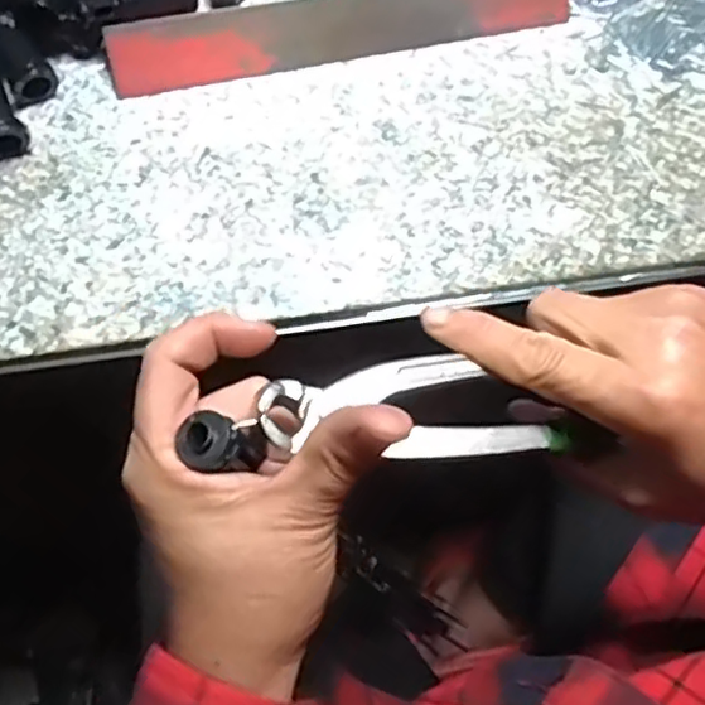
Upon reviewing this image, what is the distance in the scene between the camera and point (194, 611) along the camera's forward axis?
23.9cm

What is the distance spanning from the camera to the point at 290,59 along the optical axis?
0.42m

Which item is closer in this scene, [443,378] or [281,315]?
[443,378]

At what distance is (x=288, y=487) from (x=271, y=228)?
17.4cm

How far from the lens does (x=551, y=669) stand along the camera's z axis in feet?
1.10

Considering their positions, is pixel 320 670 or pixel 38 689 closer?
pixel 320 670

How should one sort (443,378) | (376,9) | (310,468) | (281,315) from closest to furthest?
(310,468)
(443,378)
(281,315)
(376,9)

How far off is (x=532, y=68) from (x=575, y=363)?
0.24 metres

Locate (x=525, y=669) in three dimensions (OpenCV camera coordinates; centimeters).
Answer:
(7.4, 13.7, 34.8)

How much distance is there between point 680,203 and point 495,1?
6.09 inches

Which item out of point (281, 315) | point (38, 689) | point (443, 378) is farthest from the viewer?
point (38, 689)

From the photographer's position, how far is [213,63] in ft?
1.34

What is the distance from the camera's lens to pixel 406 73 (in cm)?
42.5

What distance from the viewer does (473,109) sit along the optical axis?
42.0 cm

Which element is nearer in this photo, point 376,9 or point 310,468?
point 310,468

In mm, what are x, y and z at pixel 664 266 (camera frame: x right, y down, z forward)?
(153, -43, 388)

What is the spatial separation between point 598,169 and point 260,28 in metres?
0.19

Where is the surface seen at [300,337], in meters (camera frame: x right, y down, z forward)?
(-0.024, -0.007, 0.359)

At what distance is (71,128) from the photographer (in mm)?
391

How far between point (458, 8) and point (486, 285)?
0.568 ft

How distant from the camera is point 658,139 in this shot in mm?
422

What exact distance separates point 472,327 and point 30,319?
7.93 inches

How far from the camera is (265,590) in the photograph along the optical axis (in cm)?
23.7
